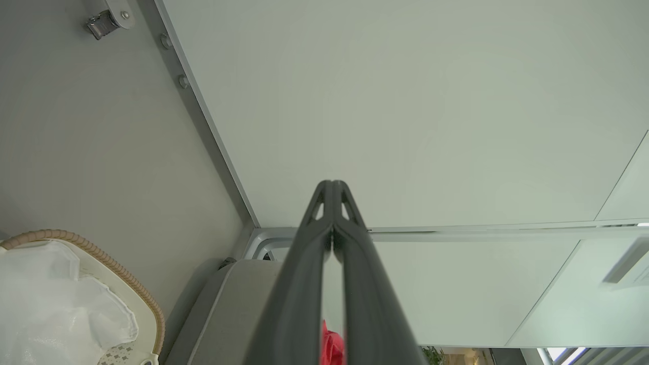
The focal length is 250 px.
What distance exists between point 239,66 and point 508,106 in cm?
65.7

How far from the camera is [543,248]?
2.716ft

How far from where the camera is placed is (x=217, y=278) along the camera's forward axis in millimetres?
692

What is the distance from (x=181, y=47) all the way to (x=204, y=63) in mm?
64

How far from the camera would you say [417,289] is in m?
1.055

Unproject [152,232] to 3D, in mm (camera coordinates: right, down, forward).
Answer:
(-379, 85, 534)

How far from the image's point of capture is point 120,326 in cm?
35.7

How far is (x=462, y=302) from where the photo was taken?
1.071m

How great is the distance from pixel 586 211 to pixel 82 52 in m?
1.281

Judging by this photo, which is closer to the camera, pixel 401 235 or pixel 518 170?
pixel 518 170

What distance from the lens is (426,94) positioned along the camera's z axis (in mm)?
588

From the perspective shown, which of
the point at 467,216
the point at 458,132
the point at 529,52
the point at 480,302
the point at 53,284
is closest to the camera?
the point at 53,284

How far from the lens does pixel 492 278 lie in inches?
37.53

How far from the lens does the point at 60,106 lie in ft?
1.200

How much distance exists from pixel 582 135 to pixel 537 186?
168mm

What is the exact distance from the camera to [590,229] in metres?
0.759

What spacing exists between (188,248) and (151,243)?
0.121 metres

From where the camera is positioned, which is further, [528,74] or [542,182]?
[542,182]

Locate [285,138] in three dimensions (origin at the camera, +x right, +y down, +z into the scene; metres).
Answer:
(-0.116, -0.161, 0.721)

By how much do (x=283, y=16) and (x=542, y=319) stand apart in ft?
4.984

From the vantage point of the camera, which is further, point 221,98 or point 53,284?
point 221,98

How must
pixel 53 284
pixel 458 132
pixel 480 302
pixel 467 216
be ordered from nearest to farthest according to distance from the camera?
1. pixel 53 284
2. pixel 458 132
3. pixel 467 216
4. pixel 480 302

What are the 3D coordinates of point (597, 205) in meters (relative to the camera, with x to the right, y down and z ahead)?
(0.806, 0.036, 0.698)
